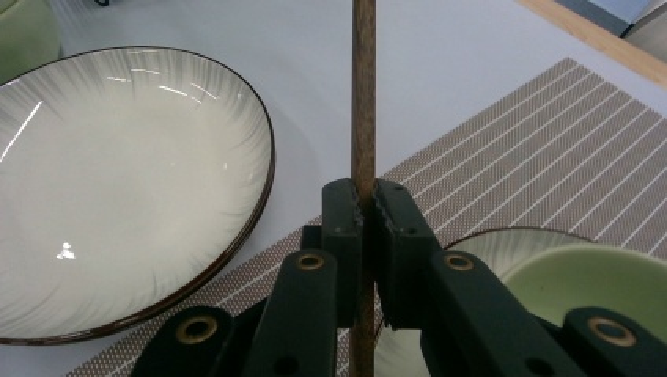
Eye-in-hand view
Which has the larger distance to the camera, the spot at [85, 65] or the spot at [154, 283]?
The spot at [85, 65] is more distant.
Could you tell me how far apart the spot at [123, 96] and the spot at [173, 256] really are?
Close to 126 mm.
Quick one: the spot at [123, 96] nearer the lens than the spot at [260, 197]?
No.
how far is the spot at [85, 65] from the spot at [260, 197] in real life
My estimate is 158 mm.
